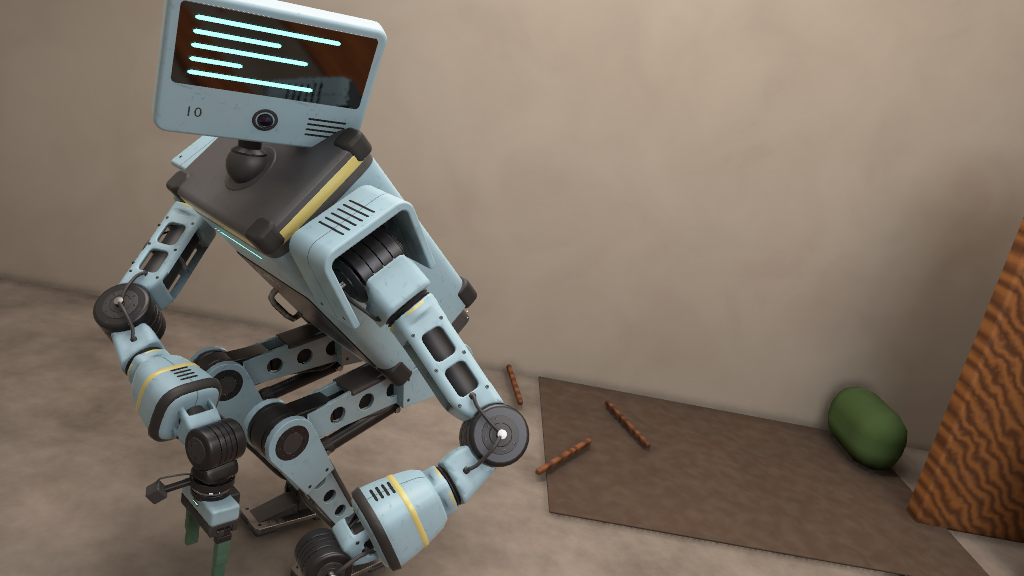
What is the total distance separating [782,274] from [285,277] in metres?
1.96

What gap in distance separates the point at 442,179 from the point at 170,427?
1542 millimetres

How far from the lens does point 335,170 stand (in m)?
1.22

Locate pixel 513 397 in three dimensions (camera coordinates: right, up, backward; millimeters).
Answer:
(5, -374, -2644)

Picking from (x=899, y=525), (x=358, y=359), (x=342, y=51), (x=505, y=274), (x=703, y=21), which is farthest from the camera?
(x=505, y=274)

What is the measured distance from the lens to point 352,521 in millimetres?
1146

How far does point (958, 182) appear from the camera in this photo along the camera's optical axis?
2634 millimetres

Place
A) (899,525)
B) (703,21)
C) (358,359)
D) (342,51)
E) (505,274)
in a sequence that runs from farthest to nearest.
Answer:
(505,274) > (703,21) > (899,525) > (358,359) > (342,51)

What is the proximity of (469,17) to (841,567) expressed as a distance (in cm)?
194.5

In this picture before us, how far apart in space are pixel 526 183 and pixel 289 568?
147.9 cm

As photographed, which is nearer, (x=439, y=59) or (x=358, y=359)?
(x=358, y=359)

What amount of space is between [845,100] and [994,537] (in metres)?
1.44

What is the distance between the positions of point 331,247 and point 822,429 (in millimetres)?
2355

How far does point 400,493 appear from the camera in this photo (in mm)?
1119

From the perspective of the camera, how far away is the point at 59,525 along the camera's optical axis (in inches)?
63.12

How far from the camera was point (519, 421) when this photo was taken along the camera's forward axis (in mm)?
1190

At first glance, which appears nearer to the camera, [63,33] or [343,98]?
[343,98]

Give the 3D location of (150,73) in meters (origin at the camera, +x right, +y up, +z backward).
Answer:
(-1.182, 0.702, -2.532)

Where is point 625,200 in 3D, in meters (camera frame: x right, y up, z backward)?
(0.389, 0.300, -2.653)

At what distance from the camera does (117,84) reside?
100.11 inches

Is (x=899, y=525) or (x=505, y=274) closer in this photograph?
(x=899, y=525)

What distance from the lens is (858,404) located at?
2696mm

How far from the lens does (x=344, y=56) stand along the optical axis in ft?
3.87
